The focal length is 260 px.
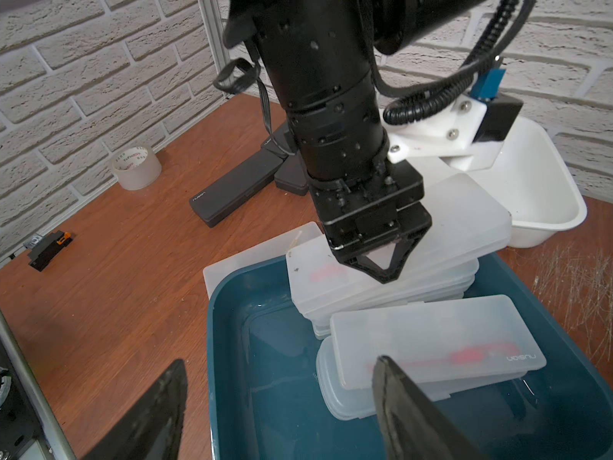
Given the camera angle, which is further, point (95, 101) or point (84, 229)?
point (95, 101)

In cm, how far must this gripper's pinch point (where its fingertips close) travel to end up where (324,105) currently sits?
11.9

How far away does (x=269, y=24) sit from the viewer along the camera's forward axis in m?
0.11

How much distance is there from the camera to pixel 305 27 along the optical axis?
11.4 centimetres

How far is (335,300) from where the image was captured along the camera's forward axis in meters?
0.28

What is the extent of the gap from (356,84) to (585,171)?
0.55 meters

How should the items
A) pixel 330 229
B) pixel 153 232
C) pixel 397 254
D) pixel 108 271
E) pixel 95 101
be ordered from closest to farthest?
pixel 330 229, pixel 397 254, pixel 108 271, pixel 153 232, pixel 95 101

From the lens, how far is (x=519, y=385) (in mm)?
307

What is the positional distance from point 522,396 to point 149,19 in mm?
894

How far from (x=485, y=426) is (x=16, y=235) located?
854mm

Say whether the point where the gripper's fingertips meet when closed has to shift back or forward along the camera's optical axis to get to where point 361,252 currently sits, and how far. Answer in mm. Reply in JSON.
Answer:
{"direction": "forward", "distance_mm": 87}

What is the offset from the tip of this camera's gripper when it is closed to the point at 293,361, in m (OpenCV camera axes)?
(-0.010, 0.106, 0.235)

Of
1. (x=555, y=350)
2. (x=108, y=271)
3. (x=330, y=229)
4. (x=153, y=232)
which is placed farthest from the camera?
(x=153, y=232)

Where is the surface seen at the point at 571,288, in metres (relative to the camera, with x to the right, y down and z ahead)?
(0.355, 0.073, 0.386)

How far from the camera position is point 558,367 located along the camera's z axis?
27.5 centimetres

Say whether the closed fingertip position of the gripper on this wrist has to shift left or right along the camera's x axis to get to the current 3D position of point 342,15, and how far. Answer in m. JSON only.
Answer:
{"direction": "right", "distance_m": 0.024}

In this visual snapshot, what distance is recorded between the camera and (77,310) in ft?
1.25

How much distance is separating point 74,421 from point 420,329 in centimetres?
42.9

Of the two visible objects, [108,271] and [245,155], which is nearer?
[108,271]

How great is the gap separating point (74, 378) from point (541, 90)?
0.80m

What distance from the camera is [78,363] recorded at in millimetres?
337

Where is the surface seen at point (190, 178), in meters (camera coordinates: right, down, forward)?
(-0.260, -0.106, 0.549)

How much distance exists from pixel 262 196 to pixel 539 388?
449 mm

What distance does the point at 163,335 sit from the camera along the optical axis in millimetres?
357

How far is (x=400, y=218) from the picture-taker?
18.1 cm

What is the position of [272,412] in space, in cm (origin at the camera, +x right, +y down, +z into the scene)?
(-4.1, 19.7, 30.0)

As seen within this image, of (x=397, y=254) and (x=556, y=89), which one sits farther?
(x=556, y=89)
